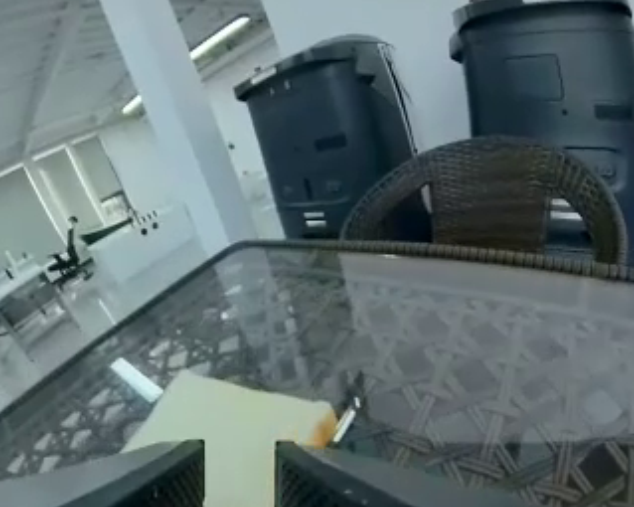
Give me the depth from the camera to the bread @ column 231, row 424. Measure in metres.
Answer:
0.138 m
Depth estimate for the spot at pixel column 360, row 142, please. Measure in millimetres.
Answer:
1083 mm
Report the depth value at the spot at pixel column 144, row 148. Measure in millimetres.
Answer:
4781 mm
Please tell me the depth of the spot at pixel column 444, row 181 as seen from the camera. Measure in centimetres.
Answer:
72.3 cm
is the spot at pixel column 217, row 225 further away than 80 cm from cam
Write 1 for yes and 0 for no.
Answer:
1
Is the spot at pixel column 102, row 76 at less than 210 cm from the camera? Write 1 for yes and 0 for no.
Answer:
0
